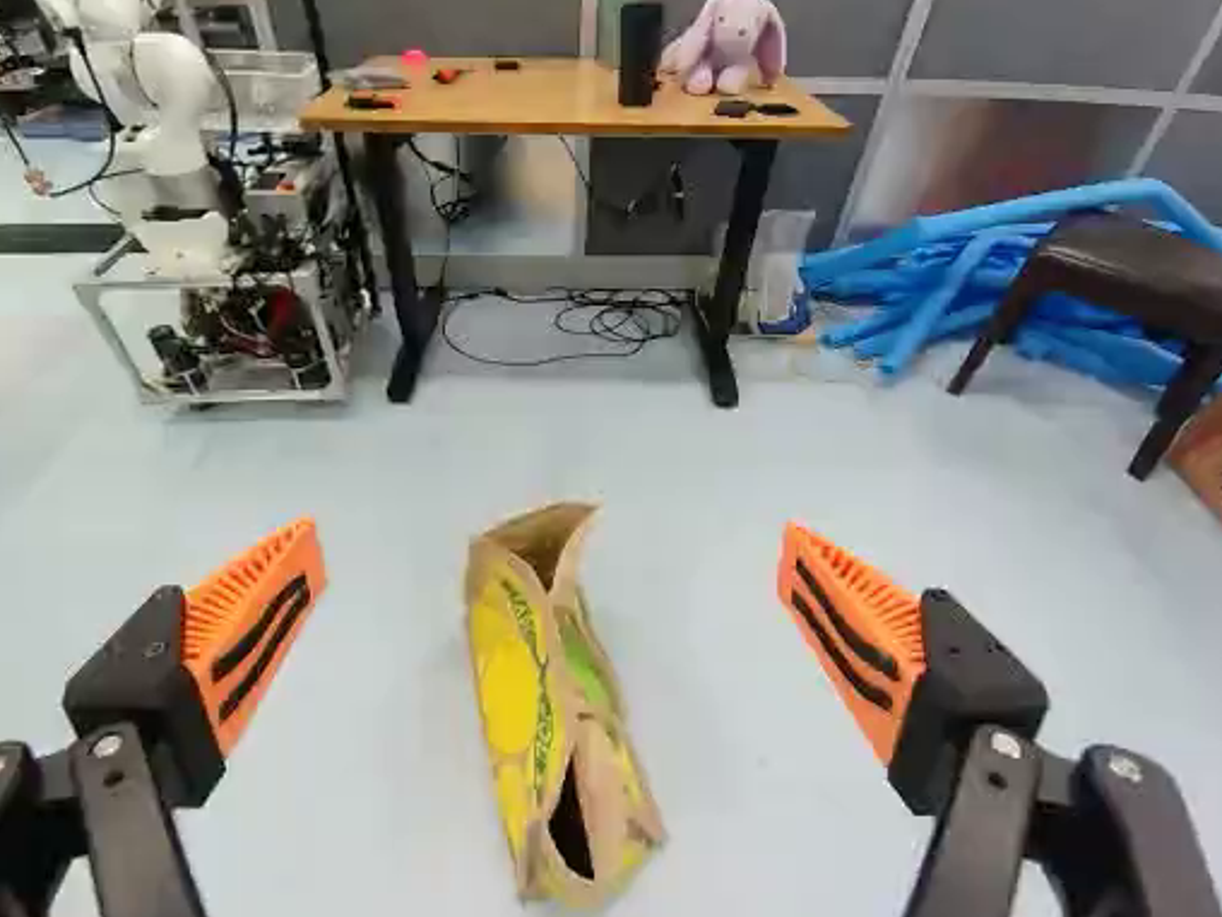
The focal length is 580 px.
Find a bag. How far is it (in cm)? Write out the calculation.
Pixel: (515, 691)
Edge pixels: (482, 725), (619, 696)
Apparent size = sqrt((619 - 482)**2 + (725 - 696)**2) = 140 px
Physical size ~ 21.3 cm
Depth = focal length * physical size / apparent size = 580 * 21.3 / 140 = 88.2 cm
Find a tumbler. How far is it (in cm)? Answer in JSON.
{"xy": [638, 56], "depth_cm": 113.2}
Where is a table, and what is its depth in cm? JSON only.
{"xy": [542, 107], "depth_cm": 117.0}
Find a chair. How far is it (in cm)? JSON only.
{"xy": [1146, 285], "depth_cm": 121.9}
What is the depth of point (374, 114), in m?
1.094
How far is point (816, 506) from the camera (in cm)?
128.1
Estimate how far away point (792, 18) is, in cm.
144.4
